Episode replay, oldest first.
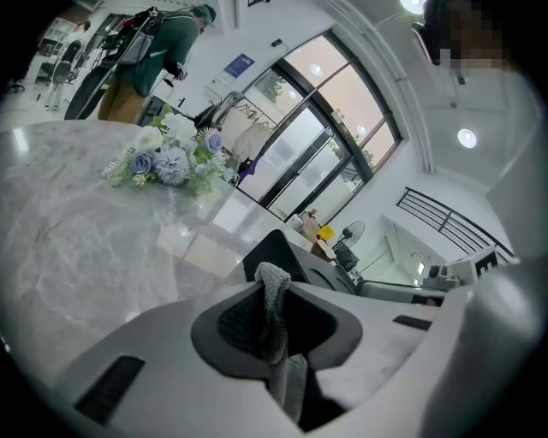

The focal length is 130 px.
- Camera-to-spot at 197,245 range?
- 0.5 feet
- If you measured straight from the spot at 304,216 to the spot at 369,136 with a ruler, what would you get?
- 8.6 feet
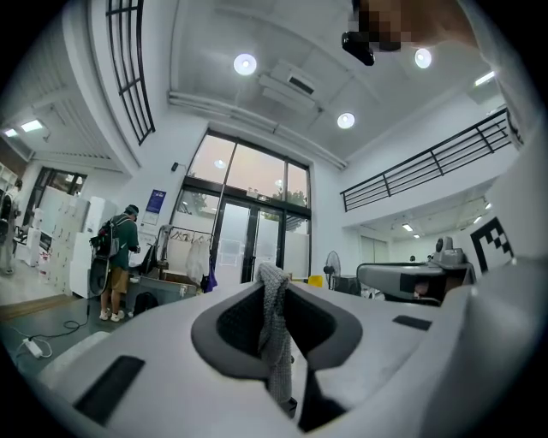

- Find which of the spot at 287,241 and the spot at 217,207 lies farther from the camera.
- The spot at 287,241
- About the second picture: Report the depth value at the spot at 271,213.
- 10.8 feet
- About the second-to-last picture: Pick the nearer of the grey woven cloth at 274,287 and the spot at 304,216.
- The grey woven cloth at 274,287
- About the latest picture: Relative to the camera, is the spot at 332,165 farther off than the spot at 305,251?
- Yep
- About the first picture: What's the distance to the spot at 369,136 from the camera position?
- 8.0 feet
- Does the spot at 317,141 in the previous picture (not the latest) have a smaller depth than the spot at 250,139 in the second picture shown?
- Yep
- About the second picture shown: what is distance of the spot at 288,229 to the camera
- 11.2 feet
